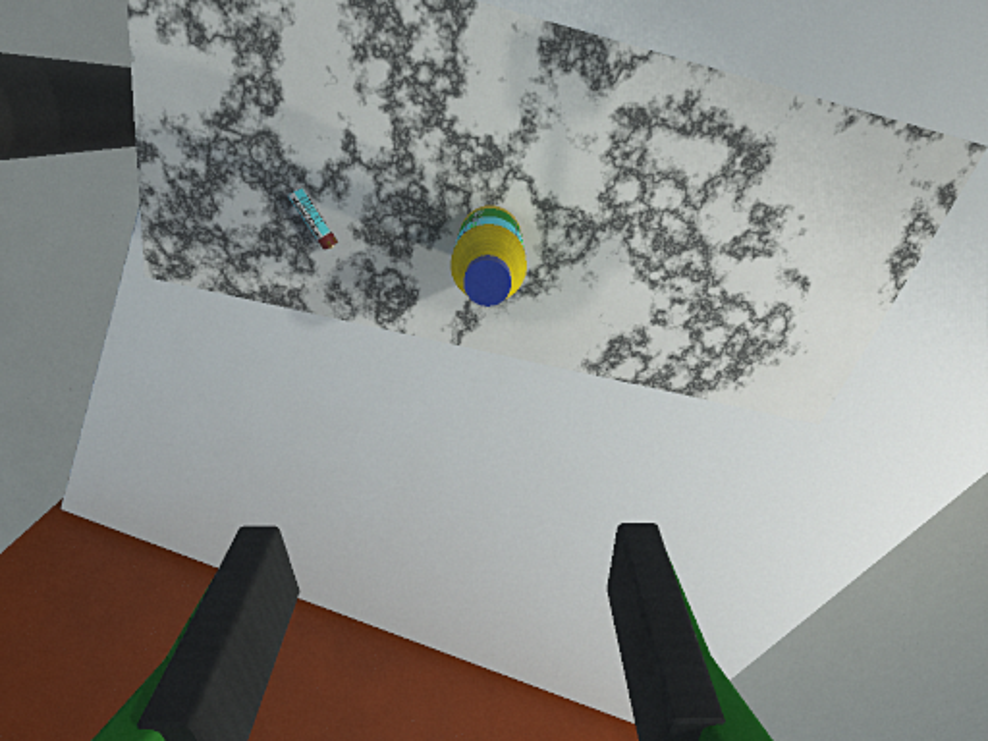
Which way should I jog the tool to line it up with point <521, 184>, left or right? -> right
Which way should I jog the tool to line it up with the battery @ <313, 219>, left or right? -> left
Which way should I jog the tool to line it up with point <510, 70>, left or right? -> right
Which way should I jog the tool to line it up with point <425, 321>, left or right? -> left
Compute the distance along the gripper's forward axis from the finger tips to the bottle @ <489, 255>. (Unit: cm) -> 24.4
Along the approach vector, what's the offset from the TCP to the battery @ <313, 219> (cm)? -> 35.2
